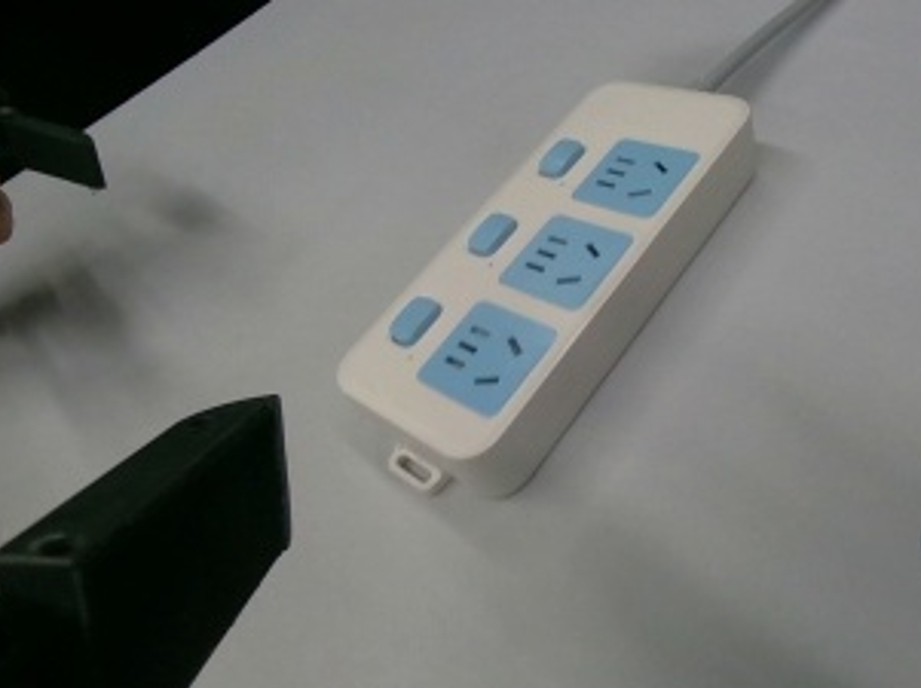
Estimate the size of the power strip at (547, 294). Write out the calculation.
Physical size ≈ 17.7 cm
Endpoints: (388, 468), (727, 99)
Size in pixels = sqrt((727 - 388)^2 + (468 - 99)^2) = 501 px
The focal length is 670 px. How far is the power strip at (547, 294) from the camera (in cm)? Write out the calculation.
Depth = focal length * physical size / size in pixels = 670 * 17.7 / 501 = 23.7 cm
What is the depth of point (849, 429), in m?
0.18
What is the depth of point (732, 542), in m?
0.18
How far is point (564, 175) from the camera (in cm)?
24.4
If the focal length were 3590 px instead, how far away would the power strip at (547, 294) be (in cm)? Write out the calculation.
Depth = focal length * physical size / size in pixels = 3590 * 17.7 / 501 = 126.8 cm
